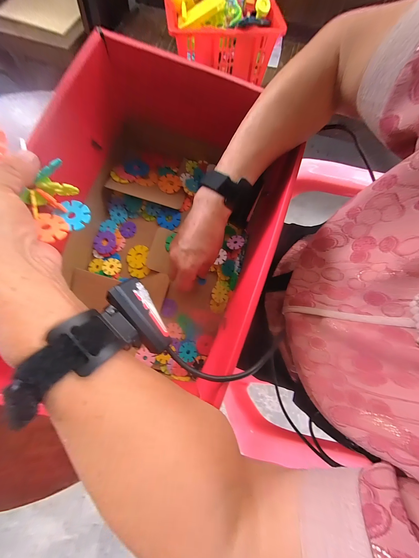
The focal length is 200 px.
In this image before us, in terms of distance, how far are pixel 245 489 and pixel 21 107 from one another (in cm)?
78.0

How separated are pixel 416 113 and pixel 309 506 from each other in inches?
11.51

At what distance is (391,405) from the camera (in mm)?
152

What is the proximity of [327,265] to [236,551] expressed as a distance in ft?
0.837

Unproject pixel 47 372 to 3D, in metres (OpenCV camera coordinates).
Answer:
(-0.088, 0.050, 0.106)

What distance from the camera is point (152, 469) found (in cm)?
10.7

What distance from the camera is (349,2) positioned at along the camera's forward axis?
87.0 centimetres

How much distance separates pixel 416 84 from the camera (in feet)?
0.515

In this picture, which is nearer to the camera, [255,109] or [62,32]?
[255,109]

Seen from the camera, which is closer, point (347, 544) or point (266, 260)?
point (347, 544)

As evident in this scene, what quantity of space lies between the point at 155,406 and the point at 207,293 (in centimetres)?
24.1

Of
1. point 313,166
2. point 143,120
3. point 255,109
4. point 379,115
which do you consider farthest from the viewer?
point 313,166

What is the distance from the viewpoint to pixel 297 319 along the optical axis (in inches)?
9.56

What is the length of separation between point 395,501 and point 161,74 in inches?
17.44

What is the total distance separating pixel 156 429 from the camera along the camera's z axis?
114mm

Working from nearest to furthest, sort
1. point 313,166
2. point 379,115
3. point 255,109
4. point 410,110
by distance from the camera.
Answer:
1. point 410,110
2. point 379,115
3. point 255,109
4. point 313,166

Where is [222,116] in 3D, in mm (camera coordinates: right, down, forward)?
(19, -251, 302)

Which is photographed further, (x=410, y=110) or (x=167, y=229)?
(x=167, y=229)

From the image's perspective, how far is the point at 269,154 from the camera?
230 millimetres

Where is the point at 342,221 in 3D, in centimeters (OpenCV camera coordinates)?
(15.2, -6.6, 22.4)

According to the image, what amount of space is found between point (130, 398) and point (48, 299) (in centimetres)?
8.0

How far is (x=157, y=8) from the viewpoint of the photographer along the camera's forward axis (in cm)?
80.1

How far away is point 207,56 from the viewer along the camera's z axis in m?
0.610
